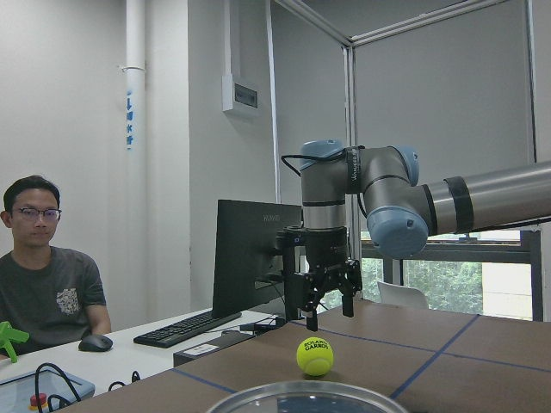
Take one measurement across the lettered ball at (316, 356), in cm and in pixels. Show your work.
Real size ≈ 6.6 cm
Opposite edges: (296, 356), (332, 356)
Size in the image = 332 − 296 = 36 px
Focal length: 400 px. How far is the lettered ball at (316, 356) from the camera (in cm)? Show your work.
Distance = focal length × real size / size in the image = 400 × 6.6 / 36 = 73.3 cm
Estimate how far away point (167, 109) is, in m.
2.572
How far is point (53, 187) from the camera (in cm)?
156.5
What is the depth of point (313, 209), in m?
0.668
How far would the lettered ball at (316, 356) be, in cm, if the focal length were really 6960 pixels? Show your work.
Distance = focal length × real size / size in the image = 6960 × 6.6 / 36 = 1276.0 cm
